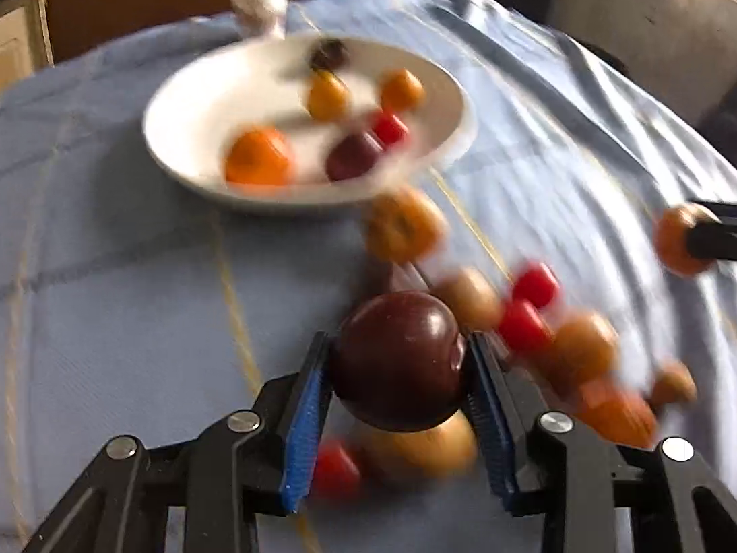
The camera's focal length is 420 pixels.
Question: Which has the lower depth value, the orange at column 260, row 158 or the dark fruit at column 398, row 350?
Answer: the dark fruit

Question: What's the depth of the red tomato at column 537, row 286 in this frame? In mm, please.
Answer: 215 mm

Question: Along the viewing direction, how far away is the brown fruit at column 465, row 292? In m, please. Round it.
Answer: 0.19 m

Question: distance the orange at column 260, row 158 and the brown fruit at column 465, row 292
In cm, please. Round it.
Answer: 14 cm

